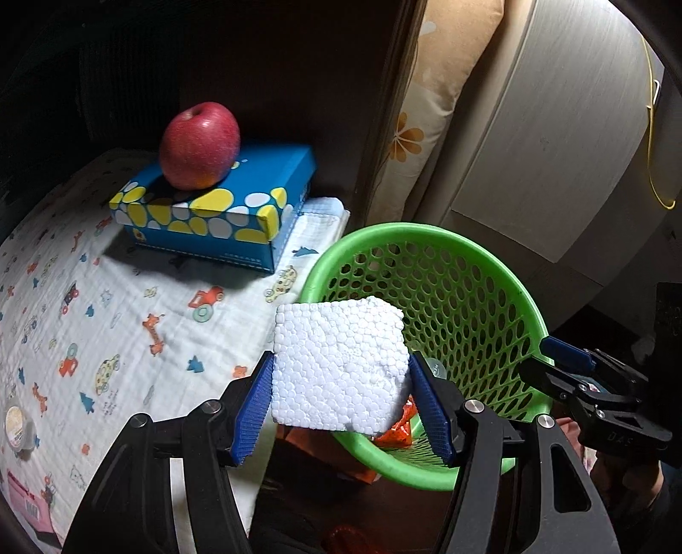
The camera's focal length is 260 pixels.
Give the depth of pixel (194, 483) relative to the camera. Measure in metres. Format: JSON
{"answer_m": 0.042}

What's the additional depth of pixel (418, 311) compared with pixel (235, 221)? Measure in metres. Format: JSON
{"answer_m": 0.168}

Need to know if pixel (163, 154) is further from the camera than pixel (313, 176). Format: JSON
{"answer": false}

Estimate the distance between the camera and pixel (280, 171). Measure in metres. Format: JSON
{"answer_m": 0.244}

depth of pixel (452, 294)
Measure in metres. Format: JSON
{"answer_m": 0.334}

